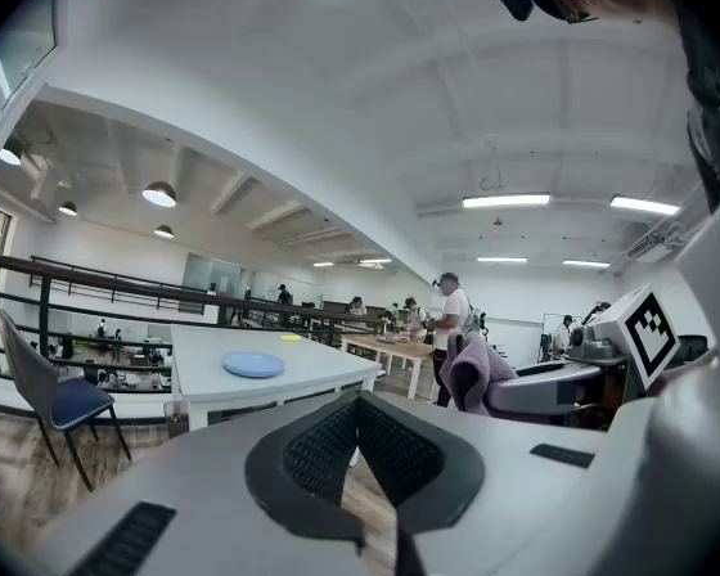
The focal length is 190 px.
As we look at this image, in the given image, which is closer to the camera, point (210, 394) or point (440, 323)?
point (210, 394)

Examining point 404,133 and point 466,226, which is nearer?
point 404,133

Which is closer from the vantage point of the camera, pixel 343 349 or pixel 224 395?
pixel 224 395

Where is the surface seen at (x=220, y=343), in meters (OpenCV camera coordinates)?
(-0.779, 0.308, 0.921)

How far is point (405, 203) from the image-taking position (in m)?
3.994

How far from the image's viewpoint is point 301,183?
6.355 ft

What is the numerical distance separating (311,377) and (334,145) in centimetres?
280.6

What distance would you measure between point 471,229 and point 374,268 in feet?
11.915

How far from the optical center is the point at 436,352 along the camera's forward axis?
2052mm

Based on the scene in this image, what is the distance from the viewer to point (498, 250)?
17.138 feet

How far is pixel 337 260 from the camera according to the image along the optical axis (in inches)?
273.65

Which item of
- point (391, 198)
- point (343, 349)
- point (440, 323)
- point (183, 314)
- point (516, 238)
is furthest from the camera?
point (183, 314)

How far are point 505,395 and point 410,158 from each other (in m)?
3.749

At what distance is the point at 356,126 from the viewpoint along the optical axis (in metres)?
2.579

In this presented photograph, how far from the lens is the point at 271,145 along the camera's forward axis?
1.619m

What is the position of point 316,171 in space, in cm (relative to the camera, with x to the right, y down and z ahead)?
(-50.6, -139.4, 210.8)

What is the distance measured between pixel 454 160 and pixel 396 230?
5.382 feet

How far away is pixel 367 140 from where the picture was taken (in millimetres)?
2814

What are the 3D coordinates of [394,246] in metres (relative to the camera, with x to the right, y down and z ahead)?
(0.639, -0.787, 3.593)

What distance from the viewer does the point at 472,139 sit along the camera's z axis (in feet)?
7.456

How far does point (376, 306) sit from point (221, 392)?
6541 mm

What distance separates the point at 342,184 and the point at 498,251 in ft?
17.442

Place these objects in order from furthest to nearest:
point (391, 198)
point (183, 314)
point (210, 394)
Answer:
point (183, 314)
point (391, 198)
point (210, 394)
